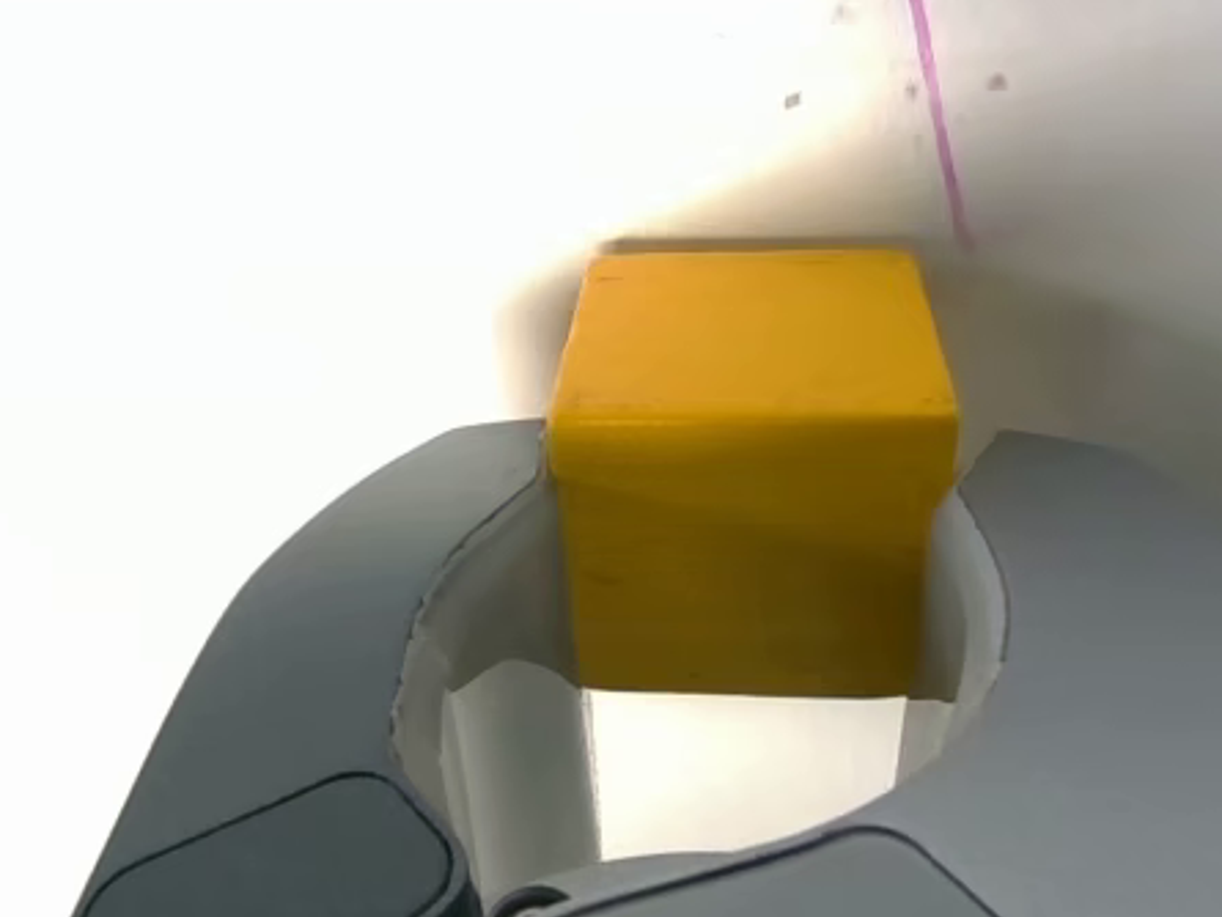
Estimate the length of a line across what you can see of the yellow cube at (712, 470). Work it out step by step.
Real span ≈ 3.8 cm
Endpoints: (547, 470), (954, 470)
Apparent span = 954 - 547 = 407 px
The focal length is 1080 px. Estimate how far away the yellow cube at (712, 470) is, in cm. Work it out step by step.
Distance = focal length * real span / apparent span = 1080 * 3.8 / 407 = 10.1 cm
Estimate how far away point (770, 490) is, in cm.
10.2
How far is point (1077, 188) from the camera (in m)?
0.13
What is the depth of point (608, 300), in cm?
12.3
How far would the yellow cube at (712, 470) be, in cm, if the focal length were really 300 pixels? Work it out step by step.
Distance = focal length * real span / apparent span = 300 * 3.8 / 407 = 2.8 cm
